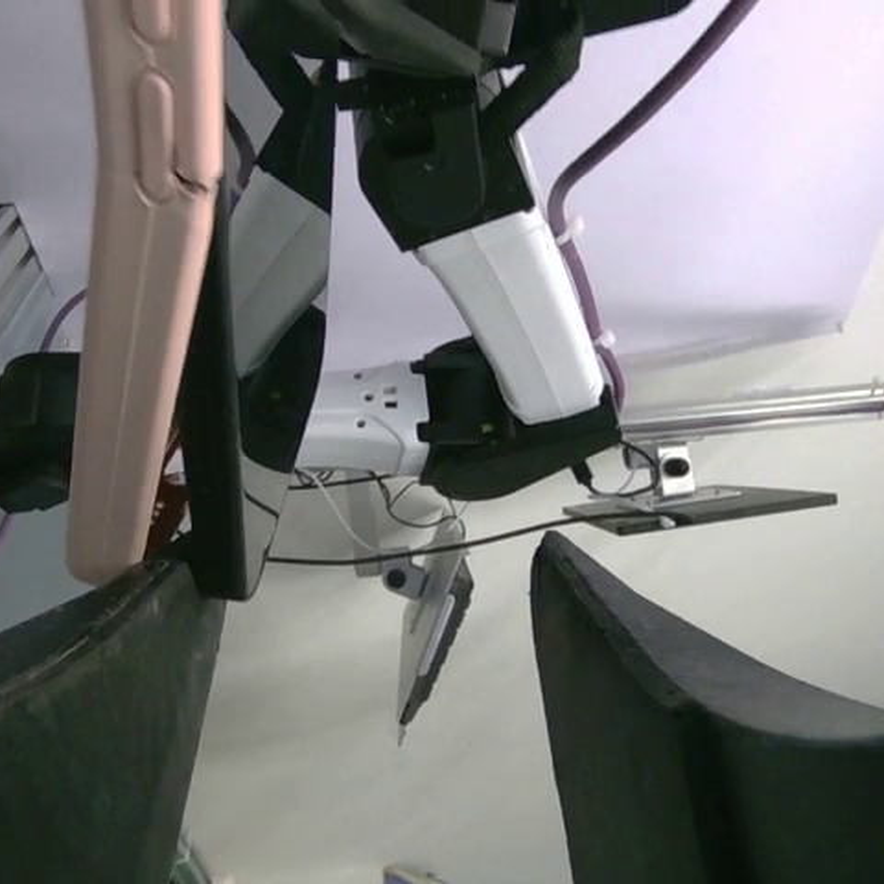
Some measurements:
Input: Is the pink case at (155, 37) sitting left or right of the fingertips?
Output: Left
